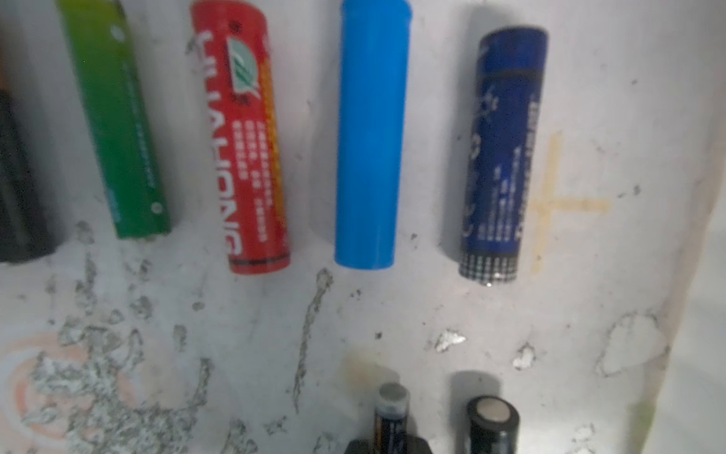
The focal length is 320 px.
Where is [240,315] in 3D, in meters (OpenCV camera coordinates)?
(-0.031, 0.022, 0.083)

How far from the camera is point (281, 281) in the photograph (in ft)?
0.268

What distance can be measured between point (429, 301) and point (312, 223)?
3.6cm

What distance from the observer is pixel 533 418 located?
8.6 cm

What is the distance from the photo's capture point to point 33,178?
76 millimetres

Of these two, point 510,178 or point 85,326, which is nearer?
point 510,178

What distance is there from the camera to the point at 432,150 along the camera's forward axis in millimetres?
75

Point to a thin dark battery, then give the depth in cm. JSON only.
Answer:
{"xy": [389, 421], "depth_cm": 8.0}

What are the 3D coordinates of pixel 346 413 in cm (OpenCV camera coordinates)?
(-0.5, 5.0, 8.7)

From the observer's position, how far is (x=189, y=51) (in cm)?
7.4

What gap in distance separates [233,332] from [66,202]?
0.153ft

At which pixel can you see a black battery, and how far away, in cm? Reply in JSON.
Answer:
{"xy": [490, 450], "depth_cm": 7.5}

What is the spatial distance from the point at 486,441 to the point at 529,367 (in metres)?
0.023

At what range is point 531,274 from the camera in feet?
0.260

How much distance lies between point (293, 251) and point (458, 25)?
0.199 feet

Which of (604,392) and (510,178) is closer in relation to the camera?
(510,178)

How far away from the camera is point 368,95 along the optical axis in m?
0.063

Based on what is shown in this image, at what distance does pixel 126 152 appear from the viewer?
2.74 inches
